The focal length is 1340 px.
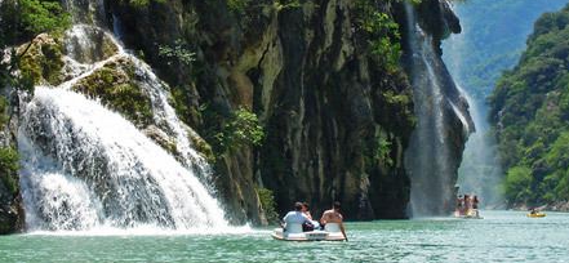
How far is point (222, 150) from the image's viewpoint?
5621cm

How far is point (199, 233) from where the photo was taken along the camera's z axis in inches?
1773

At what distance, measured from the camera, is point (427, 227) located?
63.1 meters

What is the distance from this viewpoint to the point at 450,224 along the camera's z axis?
69.3 metres

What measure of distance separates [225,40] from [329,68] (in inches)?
749

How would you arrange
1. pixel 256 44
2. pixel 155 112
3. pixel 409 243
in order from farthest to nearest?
pixel 256 44 → pixel 155 112 → pixel 409 243

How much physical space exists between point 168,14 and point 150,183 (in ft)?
38.5

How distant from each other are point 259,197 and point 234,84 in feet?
18.6

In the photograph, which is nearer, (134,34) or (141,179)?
(141,179)

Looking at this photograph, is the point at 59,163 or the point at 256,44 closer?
the point at 59,163

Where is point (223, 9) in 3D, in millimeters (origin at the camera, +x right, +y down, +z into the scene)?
(-2725, -5480, 60165)

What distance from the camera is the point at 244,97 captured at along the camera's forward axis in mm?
63664

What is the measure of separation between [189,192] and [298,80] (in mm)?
25336

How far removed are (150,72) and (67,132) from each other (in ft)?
23.8

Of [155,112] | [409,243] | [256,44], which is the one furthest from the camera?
[256,44]

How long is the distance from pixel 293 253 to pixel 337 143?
147 ft

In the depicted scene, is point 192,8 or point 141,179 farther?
point 192,8

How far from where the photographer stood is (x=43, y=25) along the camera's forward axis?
44279 millimetres

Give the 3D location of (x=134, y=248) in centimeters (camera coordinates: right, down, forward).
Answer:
(-385, 300, 3462)

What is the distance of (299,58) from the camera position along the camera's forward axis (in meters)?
73.1

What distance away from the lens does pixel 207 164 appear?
52107 millimetres

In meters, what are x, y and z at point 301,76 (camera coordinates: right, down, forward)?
(0.92, -3.01, 73.53)

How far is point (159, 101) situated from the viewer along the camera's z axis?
51.4 metres
